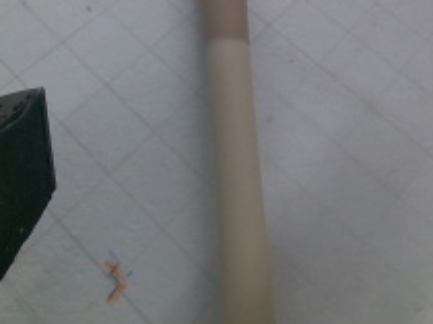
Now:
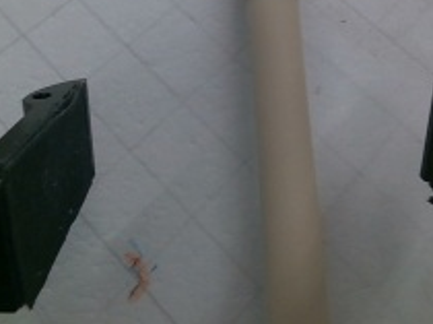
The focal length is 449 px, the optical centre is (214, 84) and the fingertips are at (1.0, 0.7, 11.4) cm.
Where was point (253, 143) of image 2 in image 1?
[213, 165]
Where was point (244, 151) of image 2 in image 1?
[206, 172]
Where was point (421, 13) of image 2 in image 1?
[357, 52]
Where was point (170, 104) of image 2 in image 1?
[143, 133]
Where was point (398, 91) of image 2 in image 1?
[338, 119]
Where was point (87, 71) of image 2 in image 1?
[72, 107]
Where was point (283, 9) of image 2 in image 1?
[236, 50]
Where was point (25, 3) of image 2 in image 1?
[18, 48]
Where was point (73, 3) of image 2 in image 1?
[60, 48]
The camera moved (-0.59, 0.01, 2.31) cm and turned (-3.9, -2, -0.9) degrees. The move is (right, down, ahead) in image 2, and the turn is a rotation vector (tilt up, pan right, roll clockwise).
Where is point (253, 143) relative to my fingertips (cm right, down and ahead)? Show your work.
Match in image 1: (213, 165)
Lens distortion: small
Corrected for the turn = (213, 165) rotated by (3.9, 2, 0.9) degrees = (228, 134)
Shift in x = 228 - 253 = -25 px
Pixels from centre = 228 - 214 = 14 px
Depth = (focal length * move right - pixels from centre * move ahead) / shift = (449 * (-0.59) - 14 * 2.31) / (-25) = (-264.91 - 32.34) / (-25) = -297.25 / (-25) = 11.9 cm
Right of the camera = (x - centre x) * depth / focal length = (253 - 214) * 11.9 / 449 = 1.0 cm
Down from the camera = (y - centre y) * depth / focal length = (143 - 84) * 11.9 / 449 = 1.6 cm
Offset = (right, down, depth) - fingertips = (1.0, 1.6, 11.9) - (1.0, 0.7, 11.4) = (0.0, 0.9, 0.5) cm
Is that point where the fingertips would close? yes
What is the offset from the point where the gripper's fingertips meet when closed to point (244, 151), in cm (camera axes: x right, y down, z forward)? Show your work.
Match in image 1: (206, 172)
Lens distortion: small
Corrected for the turn = (206, 172) rotated by (3.9, 2, 0.9) degrees = (221, 141)
Shift in x = 221 - 244 = -23 px
Pixels from centre = 221 - 214 = 7 px
Depth = (focal length * move right - pixels from centre * move ahead) / shift = (449 * (-0.59) - 7 * 2.31) / (-23) = (-264.91 - 16.17) / (-23) = -281.08 / (-23) = 12.2 cm
Right of the camera = (x - centre x) * depth / focal length = (244 - 214) * 12.2 / 449 = 0.8 cm
Down from the camera = (y - centre y) * depth / focal length = (151 - 84) * 12.2 / 449 = 1.8 cm
Offset = (right, down, depth) - fingertips = (0.8, 1.8, 12.2) - (1.0, 0.7, 11.4) = (-0.2, 1.1, 0.8) cm
Is that point where the fingertips would close? maybe
